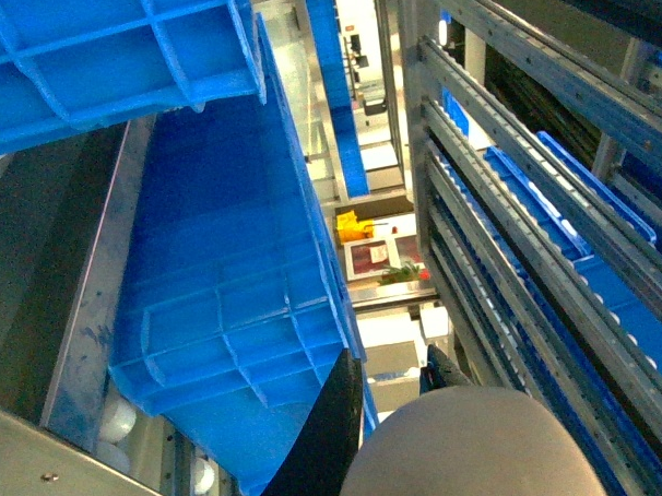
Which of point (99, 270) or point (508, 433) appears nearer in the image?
point (508, 433)

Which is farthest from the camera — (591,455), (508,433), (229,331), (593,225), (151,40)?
(591,455)

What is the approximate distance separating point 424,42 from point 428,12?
6.0cm

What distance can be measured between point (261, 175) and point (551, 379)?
739 millimetres

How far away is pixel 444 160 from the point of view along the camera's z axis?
3.828 ft

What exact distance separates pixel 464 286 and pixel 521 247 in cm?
48.8

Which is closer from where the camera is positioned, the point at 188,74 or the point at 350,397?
the point at 350,397

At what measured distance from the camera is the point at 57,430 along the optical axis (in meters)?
0.22

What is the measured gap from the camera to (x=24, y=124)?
0.18 meters

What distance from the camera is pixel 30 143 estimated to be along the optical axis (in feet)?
0.63

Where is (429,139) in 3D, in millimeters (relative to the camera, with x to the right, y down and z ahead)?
(269, -295, 1193)

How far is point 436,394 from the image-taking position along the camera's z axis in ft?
0.26

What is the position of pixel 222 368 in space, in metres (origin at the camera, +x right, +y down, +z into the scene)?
(-0.075, 0.084, 0.304)

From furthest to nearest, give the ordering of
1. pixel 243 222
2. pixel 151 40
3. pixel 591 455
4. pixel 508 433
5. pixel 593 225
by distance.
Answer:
pixel 591 455 → pixel 593 225 → pixel 243 222 → pixel 151 40 → pixel 508 433

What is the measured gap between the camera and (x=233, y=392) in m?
0.34

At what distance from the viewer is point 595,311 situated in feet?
2.08

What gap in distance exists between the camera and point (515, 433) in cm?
6.8

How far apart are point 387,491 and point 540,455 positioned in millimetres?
24

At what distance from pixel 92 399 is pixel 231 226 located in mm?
160

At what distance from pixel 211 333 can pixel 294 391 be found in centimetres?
9.1

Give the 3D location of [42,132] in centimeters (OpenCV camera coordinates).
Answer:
(-11.7, -4.7, 18.4)

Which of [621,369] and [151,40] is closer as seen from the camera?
[151,40]

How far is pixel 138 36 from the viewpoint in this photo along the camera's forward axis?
6.54 inches
